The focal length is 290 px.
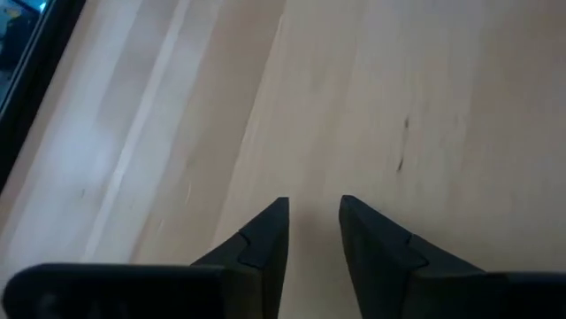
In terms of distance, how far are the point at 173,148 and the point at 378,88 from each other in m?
0.104

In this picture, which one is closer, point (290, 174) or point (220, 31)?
point (290, 174)

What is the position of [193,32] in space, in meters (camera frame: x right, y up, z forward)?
(-0.053, 0.074, 0.163)

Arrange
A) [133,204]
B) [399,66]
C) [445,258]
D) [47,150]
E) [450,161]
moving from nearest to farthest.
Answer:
[445,258], [450,161], [399,66], [133,204], [47,150]

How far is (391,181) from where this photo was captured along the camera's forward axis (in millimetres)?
90

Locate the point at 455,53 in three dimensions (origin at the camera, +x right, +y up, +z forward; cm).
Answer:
(5.9, 3.7, 9.8)

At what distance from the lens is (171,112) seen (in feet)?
0.509

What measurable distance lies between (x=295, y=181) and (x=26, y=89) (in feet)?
0.912

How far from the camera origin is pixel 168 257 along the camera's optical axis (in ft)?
0.438

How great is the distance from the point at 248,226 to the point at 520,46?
10.1 centimetres

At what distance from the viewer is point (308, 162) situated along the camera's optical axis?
0.338 ft

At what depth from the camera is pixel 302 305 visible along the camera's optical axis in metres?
0.094

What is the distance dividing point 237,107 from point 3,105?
0.246m

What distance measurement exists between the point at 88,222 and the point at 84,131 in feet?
0.211

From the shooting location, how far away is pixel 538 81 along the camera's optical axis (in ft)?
0.280

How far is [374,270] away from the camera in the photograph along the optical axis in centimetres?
7.9

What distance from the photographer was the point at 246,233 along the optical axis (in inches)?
2.92

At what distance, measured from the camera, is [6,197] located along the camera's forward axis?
0.219m

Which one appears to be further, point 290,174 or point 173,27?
point 173,27

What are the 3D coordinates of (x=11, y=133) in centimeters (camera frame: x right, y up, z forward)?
(-23.1, 2.4, 23.9)

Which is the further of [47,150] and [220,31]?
[47,150]

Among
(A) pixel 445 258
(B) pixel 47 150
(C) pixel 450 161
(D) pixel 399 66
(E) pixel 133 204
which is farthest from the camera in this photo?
(B) pixel 47 150

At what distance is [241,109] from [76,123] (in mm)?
141
